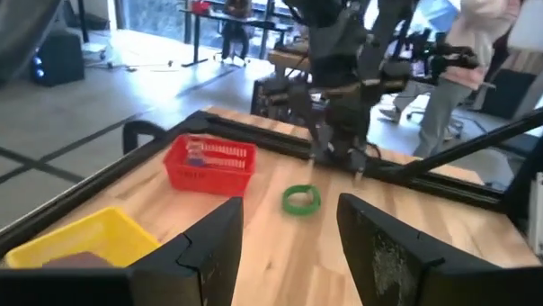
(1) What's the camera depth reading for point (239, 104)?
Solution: 3.44 m
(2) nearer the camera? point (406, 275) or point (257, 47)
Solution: point (406, 275)
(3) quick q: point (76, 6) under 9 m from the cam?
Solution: yes
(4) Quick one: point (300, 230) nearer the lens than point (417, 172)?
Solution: yes
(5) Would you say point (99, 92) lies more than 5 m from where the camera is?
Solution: no
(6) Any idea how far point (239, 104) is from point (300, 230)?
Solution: 3.09 m
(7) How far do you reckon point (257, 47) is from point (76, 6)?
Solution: 2.58 m
